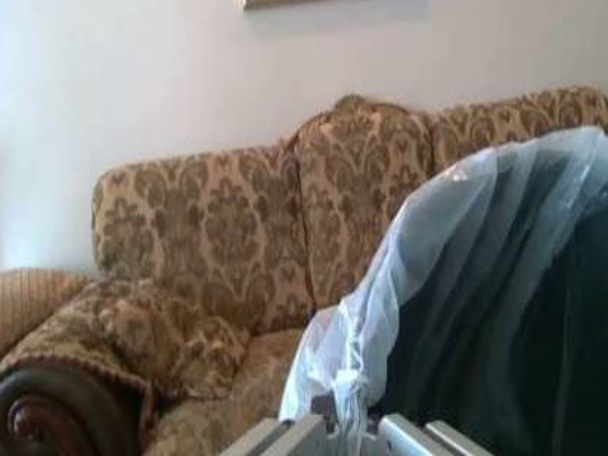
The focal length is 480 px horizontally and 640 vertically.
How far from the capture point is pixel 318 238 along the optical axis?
1780 mm

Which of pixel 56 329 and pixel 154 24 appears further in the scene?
pixel 154 24

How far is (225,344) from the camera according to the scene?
1.426 metres

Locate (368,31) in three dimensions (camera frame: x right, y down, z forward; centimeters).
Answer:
(27.5, -63.0, 206.2)

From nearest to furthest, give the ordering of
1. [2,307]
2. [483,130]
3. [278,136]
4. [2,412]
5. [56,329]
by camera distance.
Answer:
1. [2,412]
2. [56,329]
3. [2,307]
4. [483,130]
5. [278,136]

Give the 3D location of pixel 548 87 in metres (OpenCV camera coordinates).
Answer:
(1.118, -0.482, 2.165)

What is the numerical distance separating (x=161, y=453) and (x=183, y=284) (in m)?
0.599

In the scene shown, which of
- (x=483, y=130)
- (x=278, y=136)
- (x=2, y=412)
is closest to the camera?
(x=2, y=412)

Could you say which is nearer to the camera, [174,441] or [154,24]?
[174,441]

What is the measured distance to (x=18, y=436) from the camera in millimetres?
1130

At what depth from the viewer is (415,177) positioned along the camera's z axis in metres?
1.826

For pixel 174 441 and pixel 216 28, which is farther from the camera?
pixel 216 28

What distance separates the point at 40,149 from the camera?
1.948m

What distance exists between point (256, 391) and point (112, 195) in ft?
2.629

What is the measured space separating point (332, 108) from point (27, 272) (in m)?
1.257

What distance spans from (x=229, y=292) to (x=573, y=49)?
1756mm

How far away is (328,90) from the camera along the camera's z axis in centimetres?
206.1

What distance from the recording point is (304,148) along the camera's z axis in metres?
1.828

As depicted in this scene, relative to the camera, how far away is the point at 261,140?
204.5cm

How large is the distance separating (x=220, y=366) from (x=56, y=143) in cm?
110.5

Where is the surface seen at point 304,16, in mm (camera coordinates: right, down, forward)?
(4, -663, 2028)

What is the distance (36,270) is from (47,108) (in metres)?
0.506

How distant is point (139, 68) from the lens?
1.967 m
